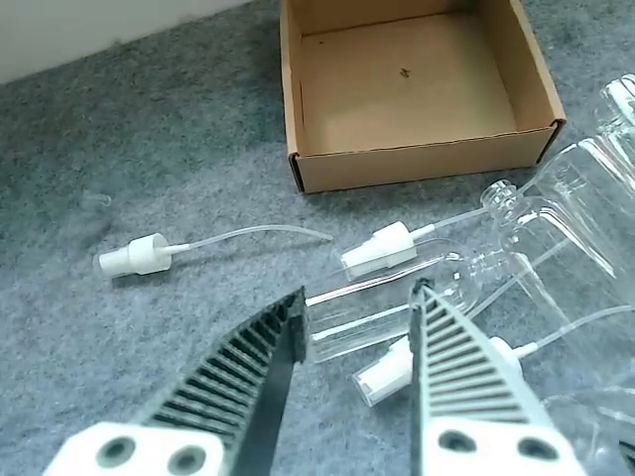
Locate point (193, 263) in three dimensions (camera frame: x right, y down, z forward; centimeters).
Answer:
(-7.9, 1.6, 29.0)

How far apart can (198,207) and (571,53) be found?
0.939ft

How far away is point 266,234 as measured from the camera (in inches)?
11.50

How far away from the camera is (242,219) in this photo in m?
0.300

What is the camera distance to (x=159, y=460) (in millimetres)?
73

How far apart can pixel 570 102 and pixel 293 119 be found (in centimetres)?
18.7

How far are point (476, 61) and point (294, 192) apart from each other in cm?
16.8

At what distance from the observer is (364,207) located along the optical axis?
0.290 metres

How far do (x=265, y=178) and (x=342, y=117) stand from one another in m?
0.072

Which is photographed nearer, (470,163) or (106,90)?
(470,163)

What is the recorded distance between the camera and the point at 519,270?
25.5 centimetres

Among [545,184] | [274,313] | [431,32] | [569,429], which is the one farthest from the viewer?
[431,32]

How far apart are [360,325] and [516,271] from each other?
0.094m

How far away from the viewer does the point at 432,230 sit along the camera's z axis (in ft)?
0.898

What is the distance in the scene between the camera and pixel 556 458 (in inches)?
2.78

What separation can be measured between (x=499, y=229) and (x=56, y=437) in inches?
11.07

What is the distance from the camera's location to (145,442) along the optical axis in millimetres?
76

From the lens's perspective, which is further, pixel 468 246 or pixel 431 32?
pixel 431 32

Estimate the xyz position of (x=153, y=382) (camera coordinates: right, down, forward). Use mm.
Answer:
(-93, 83, 258)

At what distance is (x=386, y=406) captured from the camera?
0.765 ft

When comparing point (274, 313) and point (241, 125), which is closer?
point (274, 313)

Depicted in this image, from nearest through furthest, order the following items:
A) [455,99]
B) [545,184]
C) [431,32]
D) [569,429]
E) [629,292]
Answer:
[569,429], [629,292], [545,184], [455,99], [431,32]

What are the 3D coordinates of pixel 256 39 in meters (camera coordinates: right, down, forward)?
(-0.050, -0.169, 0.382)
